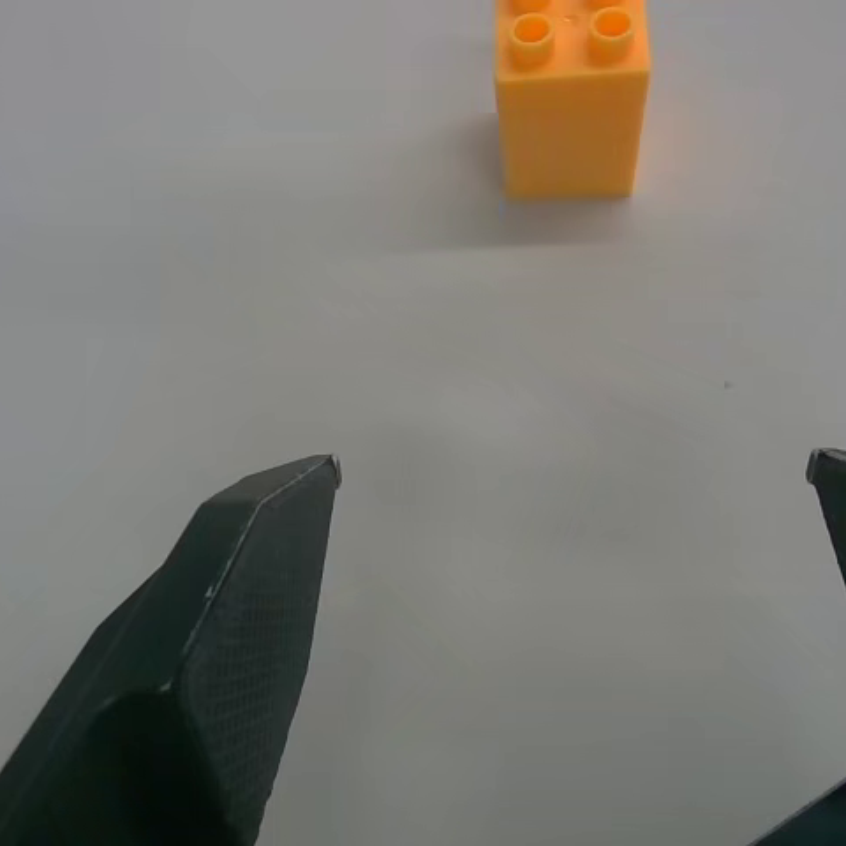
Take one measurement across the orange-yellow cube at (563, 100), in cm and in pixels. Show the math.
True span ≈ 3.1 cm
Edge pixels: (496, 100), (647, 100)
Span in the image = 647 - 496 = 151 px
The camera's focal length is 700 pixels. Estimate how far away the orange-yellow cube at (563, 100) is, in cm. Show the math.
Depth = focal length × true span / span in the image = 700 × 3.1 / 151 = 14.4 cm
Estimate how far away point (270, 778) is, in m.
0.07
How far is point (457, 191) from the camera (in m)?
0.17
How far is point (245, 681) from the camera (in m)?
0.07
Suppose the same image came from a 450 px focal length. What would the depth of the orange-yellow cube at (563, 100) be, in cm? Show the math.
Depth = focal length × true span / span in the image = 450 × 3.1 / 151 = 9.2 cm
